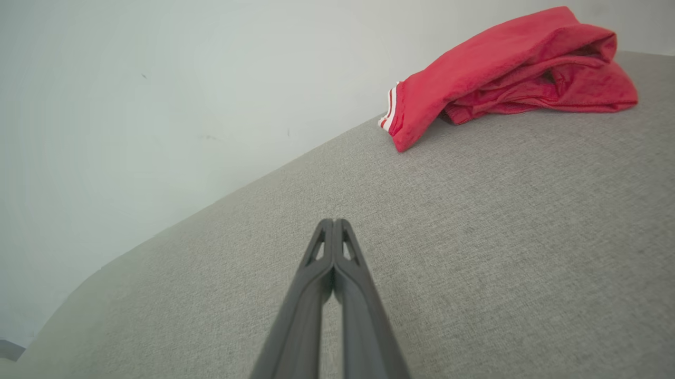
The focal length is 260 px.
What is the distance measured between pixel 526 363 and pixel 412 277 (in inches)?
3.03

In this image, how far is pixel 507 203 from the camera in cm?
19.2

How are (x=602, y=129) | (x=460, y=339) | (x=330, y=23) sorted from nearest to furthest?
(x=460, y=339) → (x=602, y=129) → (x=330, y=23)

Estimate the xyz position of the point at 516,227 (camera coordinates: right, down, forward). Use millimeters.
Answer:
(124, 12, 177)

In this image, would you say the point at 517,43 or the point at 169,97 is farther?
the point at 169,97

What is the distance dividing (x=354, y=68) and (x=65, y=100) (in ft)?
2.085

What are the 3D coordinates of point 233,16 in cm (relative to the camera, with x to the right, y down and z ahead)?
(-20.0, -37.9, 49.7)

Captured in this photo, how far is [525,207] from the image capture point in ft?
0.604

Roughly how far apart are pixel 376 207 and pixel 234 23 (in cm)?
50.6

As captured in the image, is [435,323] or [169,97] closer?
[435,323]

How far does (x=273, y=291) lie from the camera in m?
0.241

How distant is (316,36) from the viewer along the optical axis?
1.725 ft

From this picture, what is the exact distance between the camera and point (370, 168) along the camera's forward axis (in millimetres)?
304

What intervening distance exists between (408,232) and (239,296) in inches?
7.01

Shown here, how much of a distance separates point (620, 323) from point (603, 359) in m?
0.021

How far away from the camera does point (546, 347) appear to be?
0.129 metres

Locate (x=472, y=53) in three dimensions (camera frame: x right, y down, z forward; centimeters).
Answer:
(14.2, -16.5, 26.8)

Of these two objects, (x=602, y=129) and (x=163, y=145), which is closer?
(x=602, y=129)

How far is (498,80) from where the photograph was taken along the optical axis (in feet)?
0.794

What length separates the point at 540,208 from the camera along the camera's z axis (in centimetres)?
17.9

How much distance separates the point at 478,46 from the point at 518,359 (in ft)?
0.973

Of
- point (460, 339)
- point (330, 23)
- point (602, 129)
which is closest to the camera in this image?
point (460, 339)

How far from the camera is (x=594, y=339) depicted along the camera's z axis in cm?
12.2
